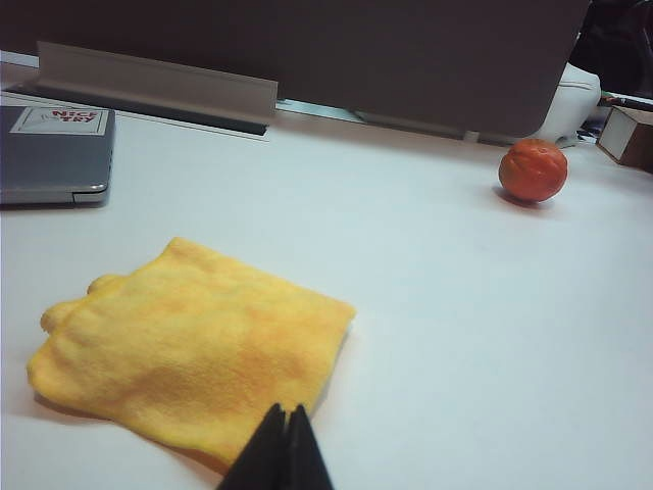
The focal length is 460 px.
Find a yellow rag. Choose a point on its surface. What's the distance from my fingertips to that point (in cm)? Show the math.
Where the fingertips would meet: at (289, 424), depth ≈ 9.6 cm
Yellow rag: at (193, 341), depth ≈ 26.4 cm
Forward = object depth - fingertip depth = 26.4 - 9.6 = 16.8 cm
Right of the fingertips ≈ -7.0 cm
Down from the fingertips ≈ 1.8 cm
Distance = sqrt(forward^2 + right^2 + down^2) = sqrt(16.8^2 + (-7.0)^2 + 1.8^2) = 18.3 cm
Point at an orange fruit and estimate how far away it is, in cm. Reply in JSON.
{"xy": [534, 168], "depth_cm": 54.1}
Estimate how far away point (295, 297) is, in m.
0.319
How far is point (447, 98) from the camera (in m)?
0.722
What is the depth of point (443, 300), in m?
0.383
